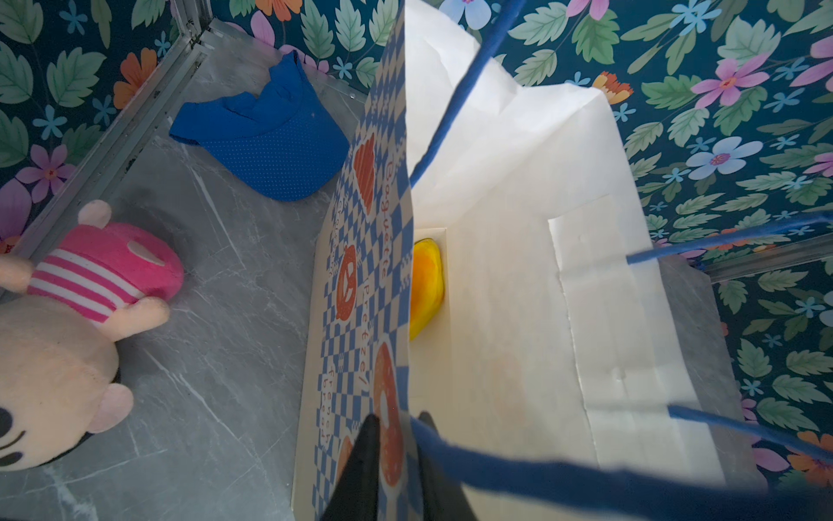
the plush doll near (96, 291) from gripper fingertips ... 28 cm
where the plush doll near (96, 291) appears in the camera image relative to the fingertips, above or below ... above
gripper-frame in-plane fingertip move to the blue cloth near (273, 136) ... left 15 cm / up 6 cm
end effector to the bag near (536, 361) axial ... 9 cm
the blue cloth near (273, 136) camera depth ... 36 cm
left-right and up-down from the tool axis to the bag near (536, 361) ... right 10 cm / down 6 cm
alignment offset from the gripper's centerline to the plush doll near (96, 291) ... left 24 cm / down 3 cm
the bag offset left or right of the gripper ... right 10 cm
